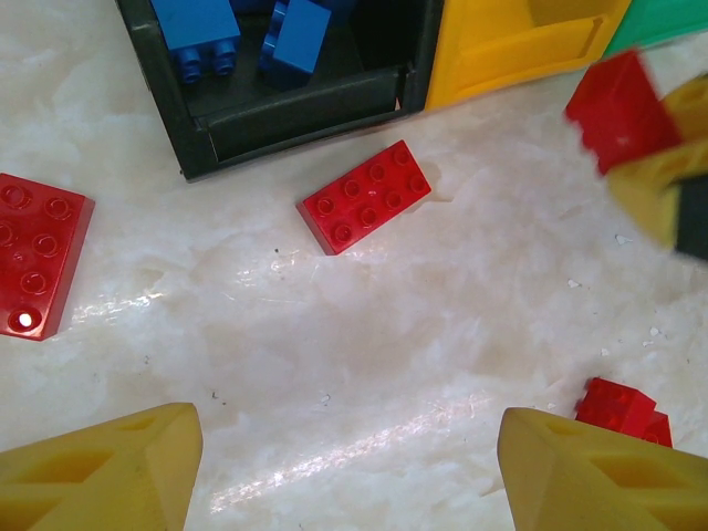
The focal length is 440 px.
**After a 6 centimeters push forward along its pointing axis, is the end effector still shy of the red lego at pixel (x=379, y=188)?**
Yes

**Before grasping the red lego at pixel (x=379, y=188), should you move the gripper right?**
Yes

